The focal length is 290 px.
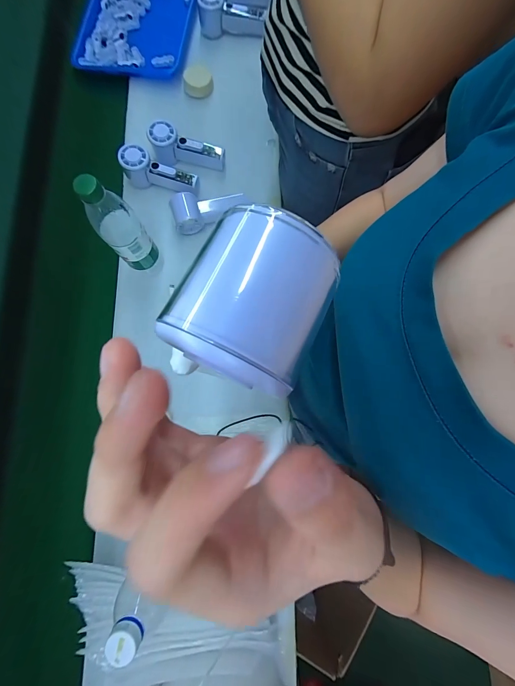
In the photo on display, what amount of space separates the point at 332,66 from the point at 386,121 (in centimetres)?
7.5

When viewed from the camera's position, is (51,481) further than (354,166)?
Yes

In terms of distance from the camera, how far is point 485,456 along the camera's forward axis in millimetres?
132

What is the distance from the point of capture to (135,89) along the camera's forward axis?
677mm

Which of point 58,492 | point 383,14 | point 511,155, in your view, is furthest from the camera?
point 58,492

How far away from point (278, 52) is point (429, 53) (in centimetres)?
24.2

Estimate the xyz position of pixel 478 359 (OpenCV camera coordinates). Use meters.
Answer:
(0.112, 0.009, 0.145)

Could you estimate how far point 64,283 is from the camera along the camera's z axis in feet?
2.67

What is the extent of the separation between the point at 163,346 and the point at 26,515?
946mm

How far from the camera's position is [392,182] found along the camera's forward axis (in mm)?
301

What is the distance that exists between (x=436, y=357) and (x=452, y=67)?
272 millimetres

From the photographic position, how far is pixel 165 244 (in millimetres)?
579

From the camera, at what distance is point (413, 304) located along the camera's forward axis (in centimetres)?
16.1

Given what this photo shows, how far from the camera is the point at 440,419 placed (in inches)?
5.81

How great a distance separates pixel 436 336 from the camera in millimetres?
153

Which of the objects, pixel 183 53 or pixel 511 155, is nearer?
pixel 511 155

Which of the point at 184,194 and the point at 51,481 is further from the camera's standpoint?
the point at 51,481

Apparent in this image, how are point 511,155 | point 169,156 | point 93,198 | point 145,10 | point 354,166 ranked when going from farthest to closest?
point 145,10
point 169,156
point 354,166
point 93,198
point 511,155

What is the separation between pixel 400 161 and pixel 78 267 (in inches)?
32.00

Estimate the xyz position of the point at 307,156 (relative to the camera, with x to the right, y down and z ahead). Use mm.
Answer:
(78, -289, 443)

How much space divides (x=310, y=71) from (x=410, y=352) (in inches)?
15.66

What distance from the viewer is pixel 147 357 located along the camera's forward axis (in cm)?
60.2

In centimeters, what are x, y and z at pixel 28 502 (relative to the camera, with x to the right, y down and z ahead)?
(-82.8, 57.7, 103.5)
